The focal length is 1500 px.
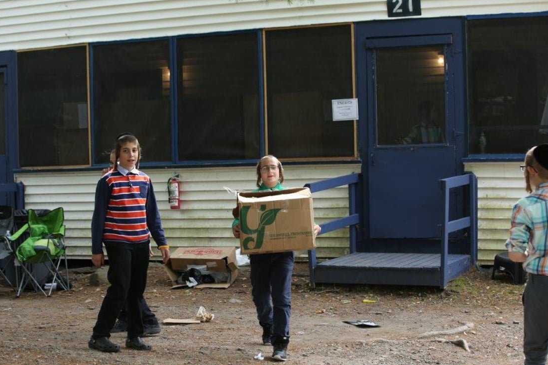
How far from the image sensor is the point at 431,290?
15727 mm

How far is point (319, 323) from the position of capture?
13.8 m

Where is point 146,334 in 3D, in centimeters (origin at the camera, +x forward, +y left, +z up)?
(1289, 110, -131)

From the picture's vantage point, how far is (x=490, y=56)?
17644mm

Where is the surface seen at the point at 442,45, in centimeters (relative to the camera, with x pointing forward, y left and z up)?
(1790, -202, 164)

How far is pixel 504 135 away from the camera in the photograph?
17580 millimetres

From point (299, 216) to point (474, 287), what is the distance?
559cm

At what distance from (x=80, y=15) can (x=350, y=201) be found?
5.37m

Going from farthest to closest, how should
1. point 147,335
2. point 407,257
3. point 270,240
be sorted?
point 407,257 > point 147,335 > point 270,240

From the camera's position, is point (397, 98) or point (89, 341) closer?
point (89, 341)

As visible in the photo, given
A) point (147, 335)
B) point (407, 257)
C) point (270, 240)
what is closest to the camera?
point (270, 240)

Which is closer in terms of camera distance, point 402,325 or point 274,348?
point 274,348

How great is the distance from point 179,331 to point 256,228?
282cm

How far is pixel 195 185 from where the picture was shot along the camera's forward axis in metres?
20.1

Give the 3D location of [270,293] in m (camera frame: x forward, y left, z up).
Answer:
(11.60, 0.03, -0.86)

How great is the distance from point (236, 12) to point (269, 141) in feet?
5.80

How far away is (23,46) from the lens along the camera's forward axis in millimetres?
21917

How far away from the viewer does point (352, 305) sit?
15.2 m

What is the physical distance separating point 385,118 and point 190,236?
3471 millimetres

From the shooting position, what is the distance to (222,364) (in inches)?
430

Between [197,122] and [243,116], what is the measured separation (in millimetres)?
739

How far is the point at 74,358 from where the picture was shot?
1143 cm

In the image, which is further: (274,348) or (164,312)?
(164,312)
